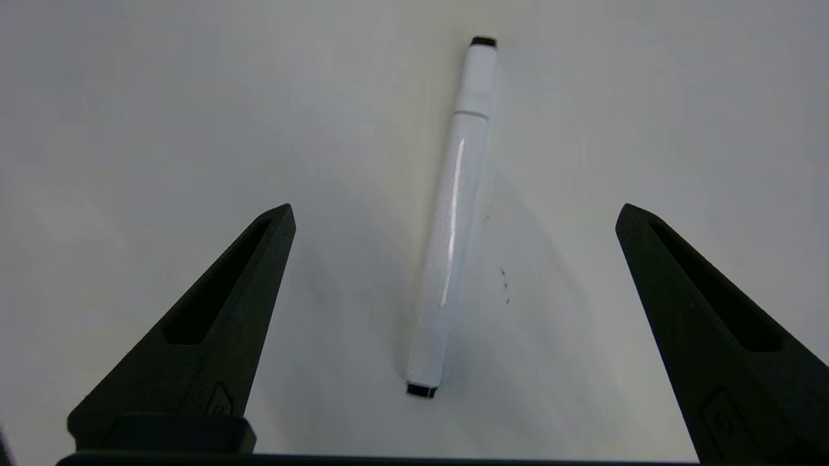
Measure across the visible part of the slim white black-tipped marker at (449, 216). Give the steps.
Physical size: about 2.0 cm
Edge pixels: (433, 213), (473, 221)
Size in the image = sqrt((473 - 433)^2 + (221 - 213)^2) = 41 px
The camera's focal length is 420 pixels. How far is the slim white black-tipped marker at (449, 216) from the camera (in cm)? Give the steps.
Distance = focal length * physical size / size in the image = 420 * 2.0 / 41 = 20.5 cm
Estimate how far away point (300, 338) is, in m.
0.183
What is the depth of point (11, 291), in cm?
18.4
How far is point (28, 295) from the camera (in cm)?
18.3
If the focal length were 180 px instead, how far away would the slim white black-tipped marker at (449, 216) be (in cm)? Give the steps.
Distance = focal length * physical size / size in the image = 180 * 2.0 / 41 = 8.8 cm
